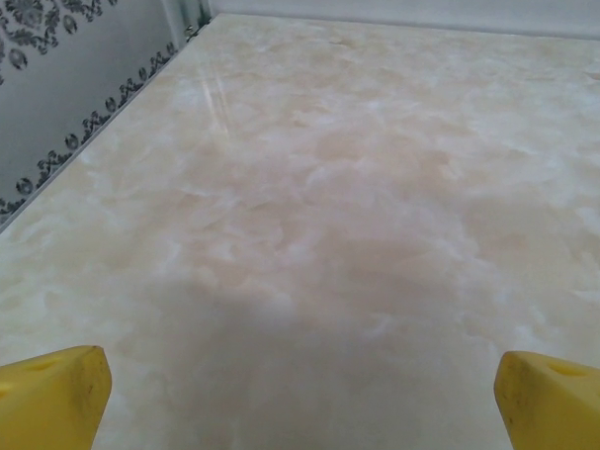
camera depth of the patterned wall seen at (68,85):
336 mm
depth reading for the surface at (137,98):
318 mm
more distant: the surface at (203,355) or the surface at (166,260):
The surface at (166,260)
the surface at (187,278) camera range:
205 mm
